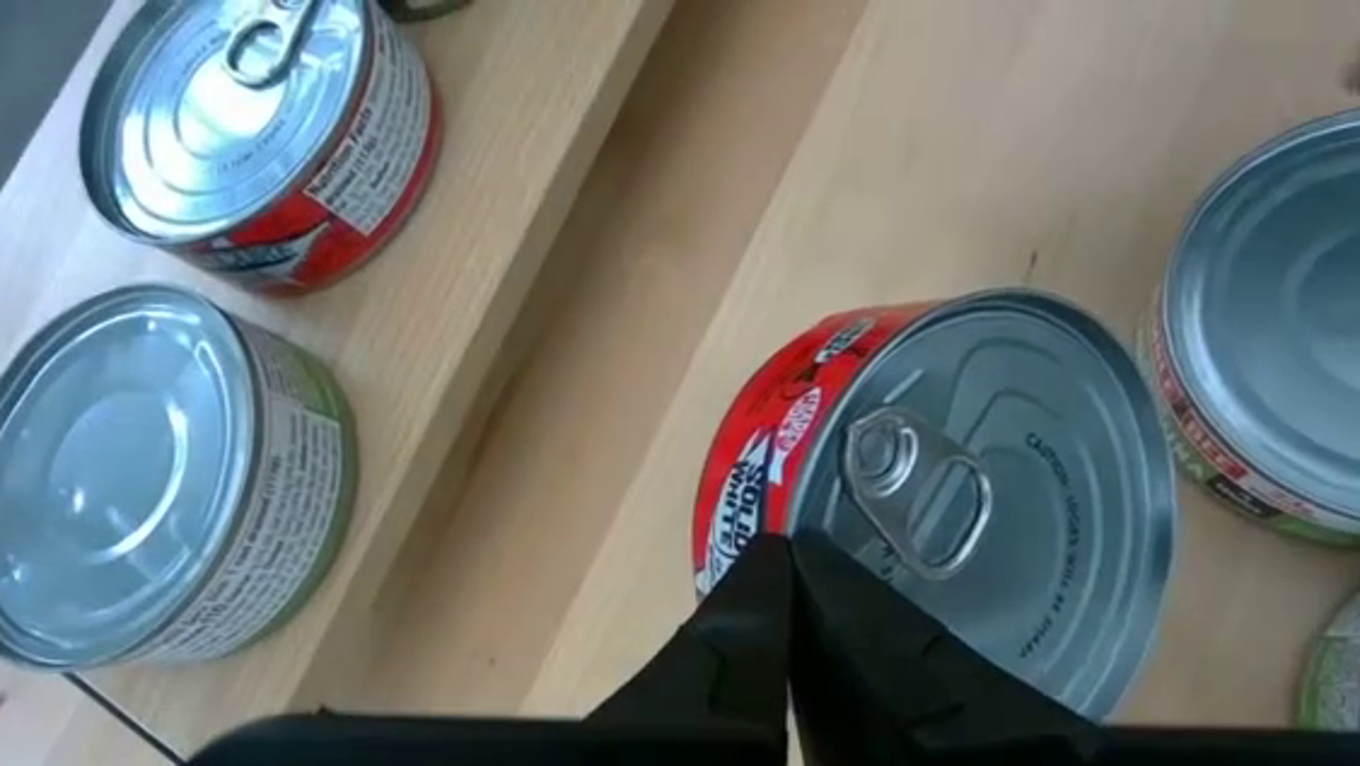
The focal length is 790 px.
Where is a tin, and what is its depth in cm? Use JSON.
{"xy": [940, 433], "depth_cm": 12.6}
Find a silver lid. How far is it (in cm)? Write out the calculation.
Location: (1315, 300)
Opposite edges: (1316, 124), (1316, 501)
Size in the image = 501 - 124 = 377 px
Real size ≈ 7.7 cm
Distance = focal length · real size / size in the image = 790 · 7.7 / 377 = 16.1 cm
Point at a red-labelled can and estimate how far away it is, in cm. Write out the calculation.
Location: (264, 124)
Opposite edges: (83, 147), (438, 147)
Size in the image = 438 - 83 = 355 px
Real size ≈ 8.9 cm
Distance = focal length · real size / size in the image = 790 · 8.9 / 355 = 19.8 cm
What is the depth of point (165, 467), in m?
0.162
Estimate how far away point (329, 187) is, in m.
0.180
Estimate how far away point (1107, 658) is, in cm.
13.4
